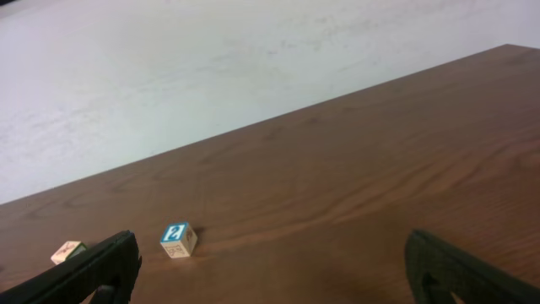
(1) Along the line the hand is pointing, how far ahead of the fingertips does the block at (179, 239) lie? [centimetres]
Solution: 18.1 cm
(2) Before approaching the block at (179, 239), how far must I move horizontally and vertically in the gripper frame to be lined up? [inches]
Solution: 4.2 in to the left, 6.3 in down
